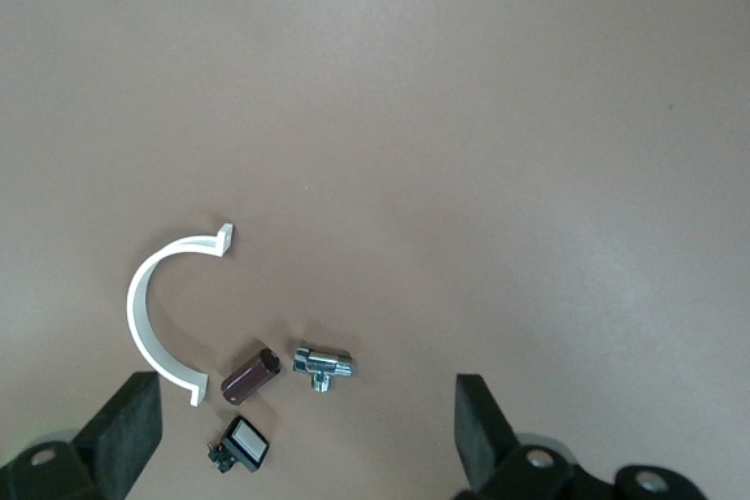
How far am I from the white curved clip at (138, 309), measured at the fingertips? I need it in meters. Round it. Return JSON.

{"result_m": 0.41}

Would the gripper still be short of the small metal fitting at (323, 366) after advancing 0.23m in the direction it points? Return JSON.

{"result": true}

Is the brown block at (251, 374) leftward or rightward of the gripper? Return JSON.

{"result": "left"}

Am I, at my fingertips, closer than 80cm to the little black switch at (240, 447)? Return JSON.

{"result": true}

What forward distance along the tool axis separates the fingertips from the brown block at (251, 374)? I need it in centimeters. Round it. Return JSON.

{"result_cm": 33}

